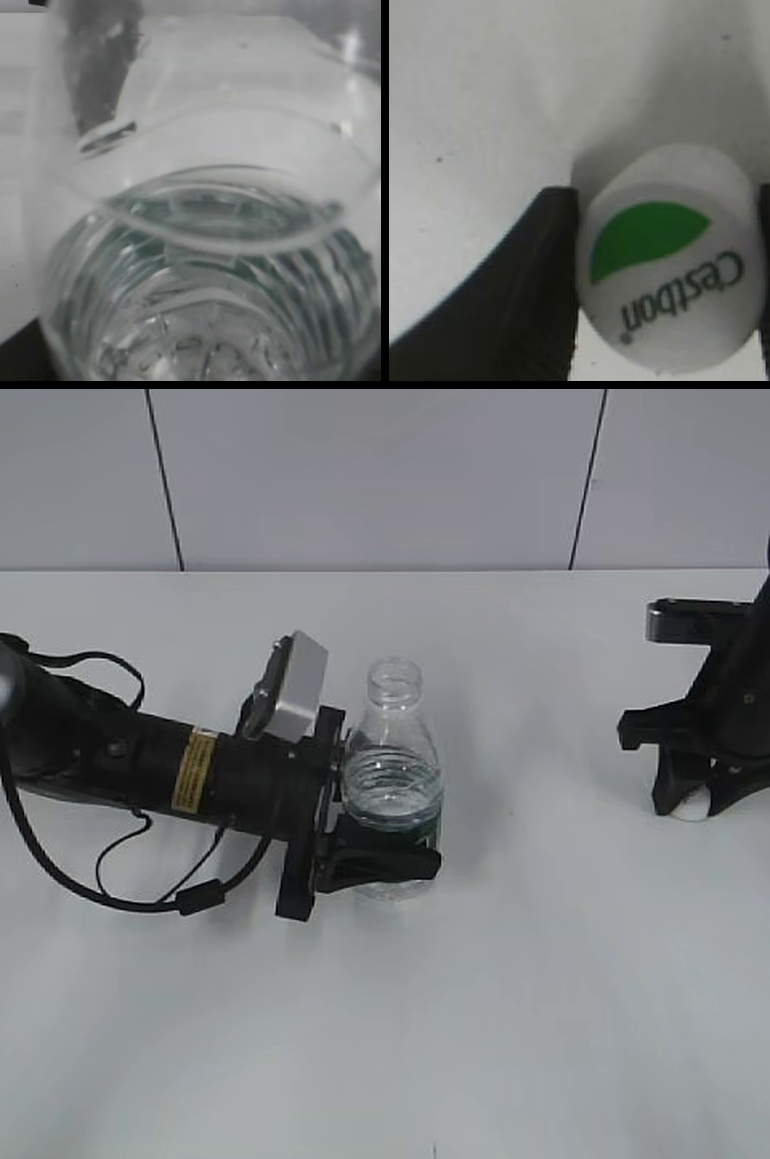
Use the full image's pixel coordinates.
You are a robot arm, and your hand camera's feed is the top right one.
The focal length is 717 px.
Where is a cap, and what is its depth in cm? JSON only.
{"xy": [670, 274], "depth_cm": 10.8}
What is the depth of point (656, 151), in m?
0.115
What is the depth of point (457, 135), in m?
0.118
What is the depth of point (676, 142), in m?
0.115
